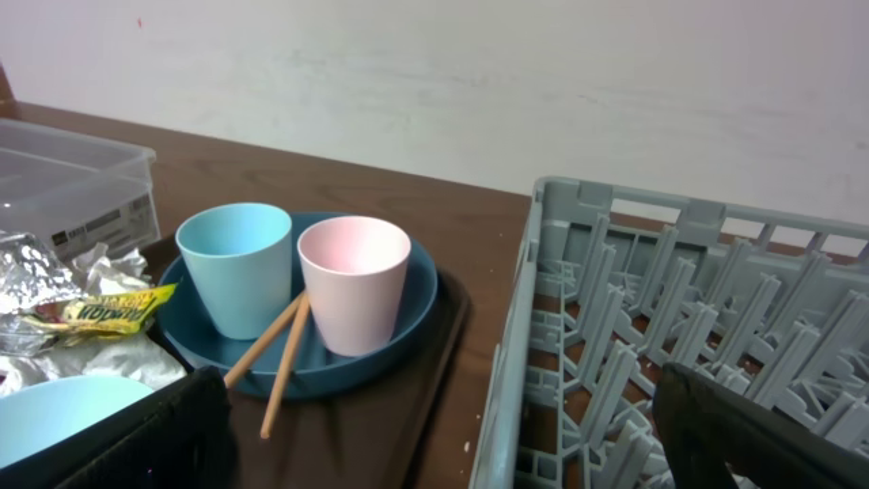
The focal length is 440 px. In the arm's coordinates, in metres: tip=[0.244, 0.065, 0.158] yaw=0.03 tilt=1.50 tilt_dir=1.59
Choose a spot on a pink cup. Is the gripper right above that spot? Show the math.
Pink cup: pixel (355, 249)
Where the gripper would land: below the picture
Gap right in the picture ≈ -0.052 m
Gap up in the picture ≈ 0.219 m
Picture right, in the arm's axes = (cos(yaw), sin(yaw)) = (cos(0.03), sin(0.03)) = (1.000, 0.030)
Picture up, in the arm's axes = (-sin(yaw), cos(yaw)) = (-0.030, 1.000)
Move = gap right × picture right + gap up × picture up = -0.052 × (1.000, 0.030) + 0.219 × (-0.030, 1.000) = (-0.059, 0.217) m
New position = tip + move = (0.244, 0.065) + (-0.059, 0.217) = (0.185, 0.282) m
Length of the move = √((-0.059)² + 0.217²) = 0.225 m
Lined up (within 0.02 m)? 0.225 ≥ 0.02, so no
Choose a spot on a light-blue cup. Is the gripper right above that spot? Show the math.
Light-blue cup: pixel (234, 239)
Where the gripper would land: below the picture
Gap right in the picture ≈ -0.145 m
Gap up in the picture ≈ 0.225 m
Picture right, in the arm's axes = (cos(yaw), sin(yaw)) = (cos(0.03), sin(0.03)) = (1.000, 0.030)
Picture up, in the arm's axes = (-sin(yaw), cos(yaw)) = (-0.030, 1.000)
Move = gap right × picture right + gap up × picture up = -0.145 × (1.000, 0.030) + 0.225 × (-0.030, 1.000) = (-0.152, 0.221) m
New position = tip + move = (0.244, 0.065) + (-0.152, 0.221) = (0.092, 0.286) m
Length of the move = √((-0.152)² + 0.221²) = 0.268 m
Lined up (within 0.02 m)? 0.268 ≥ 0.02, so no
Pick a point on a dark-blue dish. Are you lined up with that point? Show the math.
Dark-blue dish: pixel (327, 372)
Where the gripper would land: below the picture
Gap right in the picture ≈ -0.057 m
Gap up in the picture ≈ 0.129 m
Picture right, in the arm's axes = (cos(yaw), sin(yaw)) = (cos(0.03), sin(0.03)) = (1.000, 0.030)
Picture up, in the arm's axes = (-sin(yaw), cos(yaw)) = (-0.030, 1.000)
Move = gap right × picture right + gap up × picture up = -0.057 × (1.000, 0.030) + 0.129 × (-0.030, 1.000) = (-0.061, 0.127) m
New position = tip + move = (0.244, 0.065) + (-0.061, 0.127) = (0.183, 0.192) m
Length of the move = √((-0.061)² + 0.127²) = 0.141 m
Lined up (within 0.02 m)? 0.141 ≥ 0.02, so no
